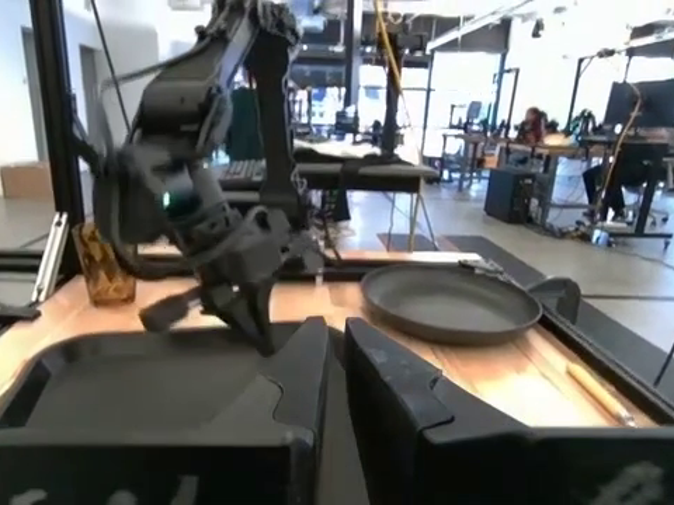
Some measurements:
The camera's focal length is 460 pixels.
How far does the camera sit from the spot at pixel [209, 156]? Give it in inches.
16.1 inches.
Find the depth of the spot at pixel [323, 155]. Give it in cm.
118.3 centimeters.
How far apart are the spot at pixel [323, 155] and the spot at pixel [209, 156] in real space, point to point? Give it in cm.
79.5 centimeters.
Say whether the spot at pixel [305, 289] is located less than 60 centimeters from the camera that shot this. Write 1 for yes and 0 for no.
0
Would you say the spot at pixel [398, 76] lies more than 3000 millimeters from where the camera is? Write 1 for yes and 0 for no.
0
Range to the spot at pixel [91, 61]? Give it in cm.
455.4 centimeters.
